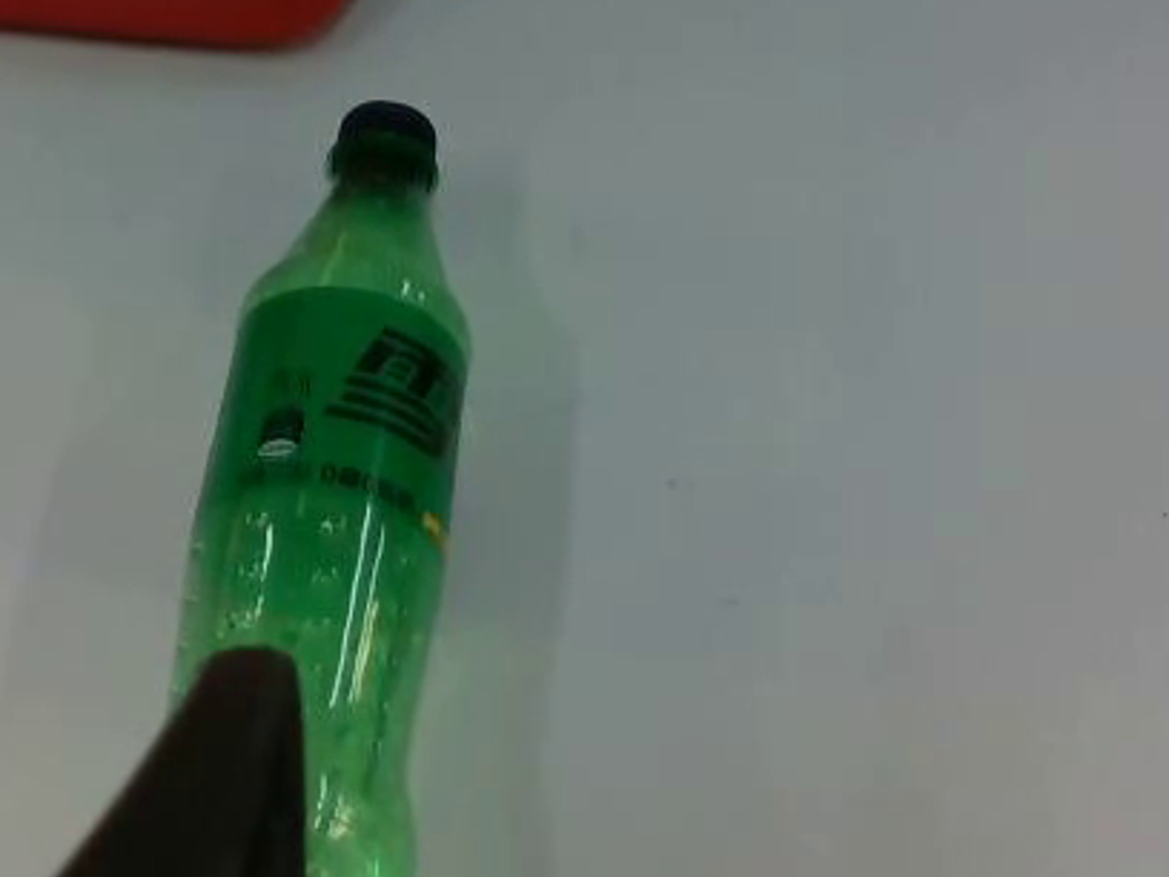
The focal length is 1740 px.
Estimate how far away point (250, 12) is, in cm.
57.5
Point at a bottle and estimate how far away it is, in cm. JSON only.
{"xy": [330, 480], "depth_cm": 39.2}
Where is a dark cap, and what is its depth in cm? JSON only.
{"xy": [388, 139], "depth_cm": 48.3}
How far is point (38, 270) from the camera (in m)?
0.511
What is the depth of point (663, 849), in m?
0.397
